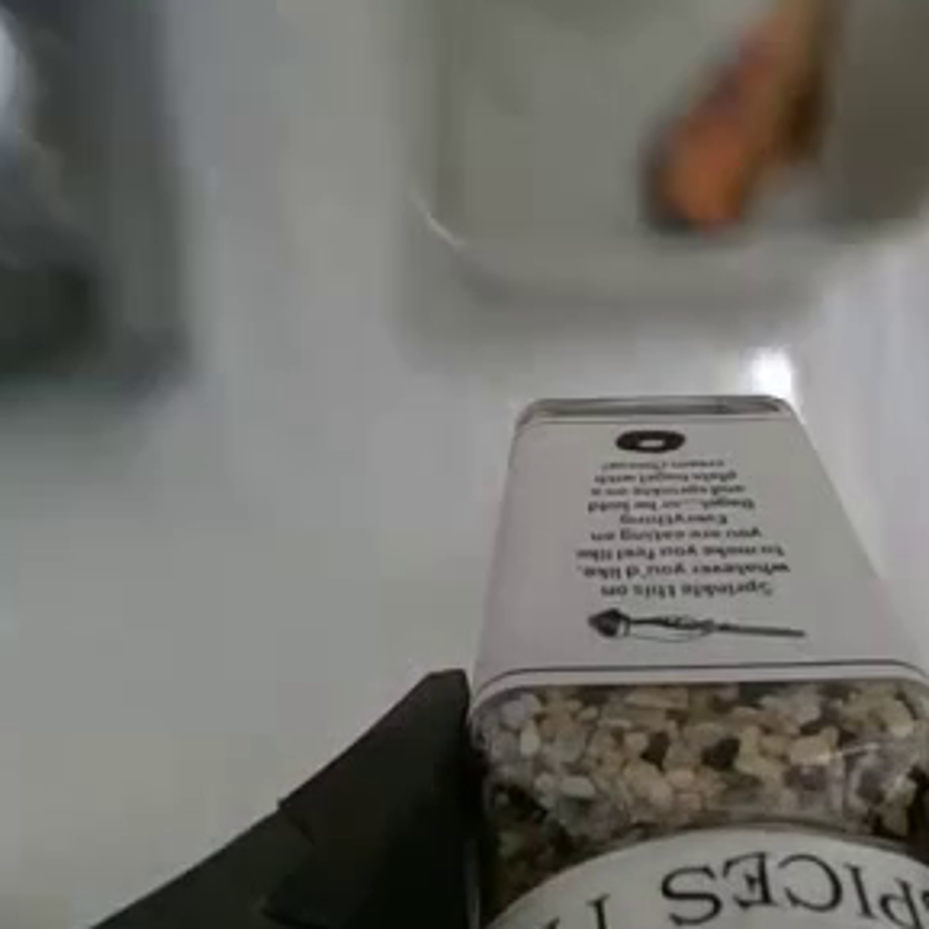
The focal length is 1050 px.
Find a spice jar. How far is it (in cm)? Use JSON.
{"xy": [702, 699], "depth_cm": 8.7}
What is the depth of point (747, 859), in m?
0.074
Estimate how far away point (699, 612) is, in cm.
10.0
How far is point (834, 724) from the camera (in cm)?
8.5
